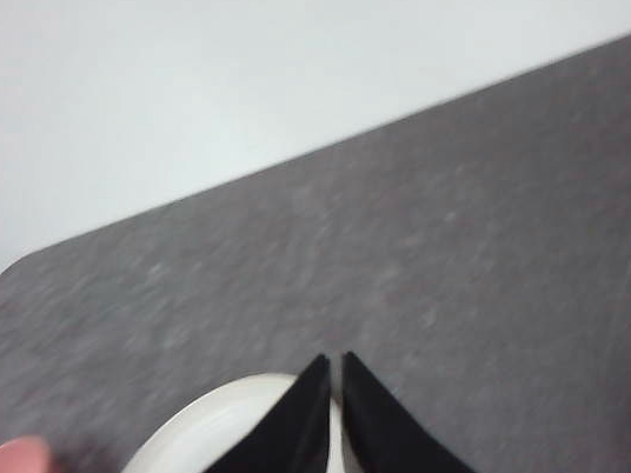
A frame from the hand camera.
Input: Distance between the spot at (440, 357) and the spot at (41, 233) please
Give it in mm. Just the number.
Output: 834
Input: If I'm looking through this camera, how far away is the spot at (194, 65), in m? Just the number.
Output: 0.747
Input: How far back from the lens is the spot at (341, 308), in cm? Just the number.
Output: 49.1
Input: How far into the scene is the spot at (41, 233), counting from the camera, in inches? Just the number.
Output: 38.6
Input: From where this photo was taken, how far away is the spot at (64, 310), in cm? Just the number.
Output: 75.6
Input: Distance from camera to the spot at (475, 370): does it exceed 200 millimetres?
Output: Yes.
